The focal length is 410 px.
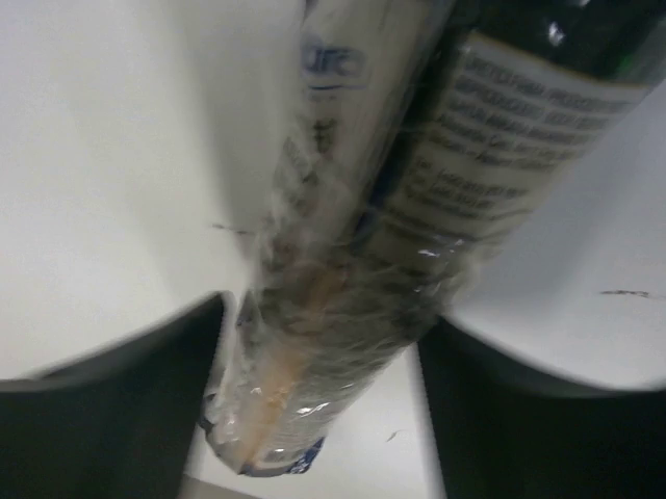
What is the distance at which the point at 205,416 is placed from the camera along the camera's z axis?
0.384 ft

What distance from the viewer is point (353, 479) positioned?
280mm

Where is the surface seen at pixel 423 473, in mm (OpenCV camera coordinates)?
(54, 131, 241)

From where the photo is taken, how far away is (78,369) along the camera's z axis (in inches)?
3.10

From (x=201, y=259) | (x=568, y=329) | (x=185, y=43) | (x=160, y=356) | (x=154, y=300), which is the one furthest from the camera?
(x=154, y=300)

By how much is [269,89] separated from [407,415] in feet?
0.539

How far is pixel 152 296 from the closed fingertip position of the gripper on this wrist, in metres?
0.096

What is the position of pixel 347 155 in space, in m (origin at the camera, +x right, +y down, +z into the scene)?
(0.003, -0.018, 0.075)

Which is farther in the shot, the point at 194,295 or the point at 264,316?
the point at 194,295

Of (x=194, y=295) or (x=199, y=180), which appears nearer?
(x=199, y=180)

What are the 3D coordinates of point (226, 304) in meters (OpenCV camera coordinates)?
(-0.036, 0.017, 0.139)

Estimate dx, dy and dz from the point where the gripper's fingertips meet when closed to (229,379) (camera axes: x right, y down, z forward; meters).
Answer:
(-0.036, 0.035, 0.016)

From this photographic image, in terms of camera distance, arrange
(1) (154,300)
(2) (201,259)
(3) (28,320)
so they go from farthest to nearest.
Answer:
(3) (28,320), (1) (154,300), (2) (201,259)

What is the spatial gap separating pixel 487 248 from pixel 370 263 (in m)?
0.024

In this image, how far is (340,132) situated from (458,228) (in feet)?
0.092

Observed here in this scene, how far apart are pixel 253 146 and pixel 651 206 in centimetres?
11.0

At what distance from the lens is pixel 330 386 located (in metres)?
0.130

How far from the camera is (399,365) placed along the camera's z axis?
0.176 m

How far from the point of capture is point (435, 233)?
78 millimetres

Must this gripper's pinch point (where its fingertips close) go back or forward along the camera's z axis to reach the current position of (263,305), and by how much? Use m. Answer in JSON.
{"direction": "back", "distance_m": 0.031}

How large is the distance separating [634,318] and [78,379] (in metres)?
0.150

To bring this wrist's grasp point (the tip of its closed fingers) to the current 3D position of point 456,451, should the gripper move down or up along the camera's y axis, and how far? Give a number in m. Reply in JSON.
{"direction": "down", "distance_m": 0.023}

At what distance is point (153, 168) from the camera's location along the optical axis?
0.143 metres

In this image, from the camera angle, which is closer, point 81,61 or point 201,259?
point 81,61

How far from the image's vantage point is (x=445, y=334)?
0.101 metres

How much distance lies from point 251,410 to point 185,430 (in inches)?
2.45

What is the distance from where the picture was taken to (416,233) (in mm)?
79
